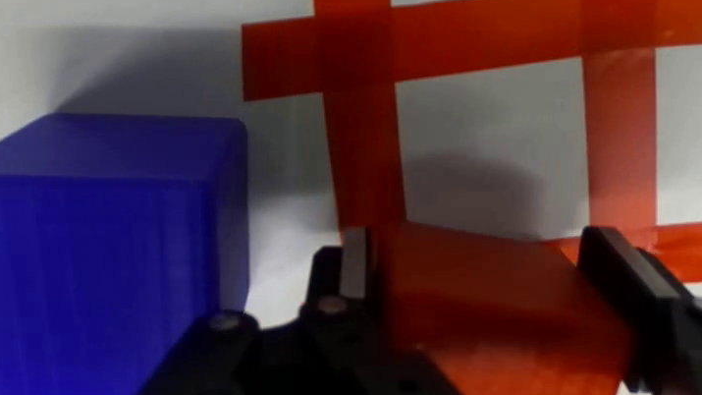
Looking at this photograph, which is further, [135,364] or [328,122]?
[328,122]

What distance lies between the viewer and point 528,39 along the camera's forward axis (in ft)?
0.54

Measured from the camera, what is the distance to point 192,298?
5.07 inches

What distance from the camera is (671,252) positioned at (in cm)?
18.4

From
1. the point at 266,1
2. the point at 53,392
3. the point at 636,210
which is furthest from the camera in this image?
the point at 636,210

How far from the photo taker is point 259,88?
165 millimetres

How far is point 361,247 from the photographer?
0.501ft

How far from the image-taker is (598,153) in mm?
174

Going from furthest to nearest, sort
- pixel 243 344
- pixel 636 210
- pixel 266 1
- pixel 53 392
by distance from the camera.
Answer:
pixel 636 210 > pixel 266 1 > pixel 53 392 > pixel 243 344

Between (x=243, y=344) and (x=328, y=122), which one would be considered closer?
(x=243, y=344)

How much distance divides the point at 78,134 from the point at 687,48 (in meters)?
0.15

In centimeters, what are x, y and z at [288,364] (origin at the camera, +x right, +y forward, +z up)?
(-1.1, 11.9, -2.9)

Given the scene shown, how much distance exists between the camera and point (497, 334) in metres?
0.14

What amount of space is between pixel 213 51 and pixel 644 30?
0.10 m

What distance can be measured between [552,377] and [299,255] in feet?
0.24

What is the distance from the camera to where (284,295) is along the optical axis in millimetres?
184

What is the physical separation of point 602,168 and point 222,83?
0.10 meters

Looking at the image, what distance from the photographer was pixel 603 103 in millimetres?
169

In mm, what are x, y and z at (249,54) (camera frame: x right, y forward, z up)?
(-24, 162, 35)

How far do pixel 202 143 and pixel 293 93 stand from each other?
30 mm

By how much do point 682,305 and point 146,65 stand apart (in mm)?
128

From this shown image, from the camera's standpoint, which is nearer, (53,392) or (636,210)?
(53,392)

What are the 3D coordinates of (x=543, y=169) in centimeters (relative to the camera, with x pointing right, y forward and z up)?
(5.0, 17.5, 0.7)
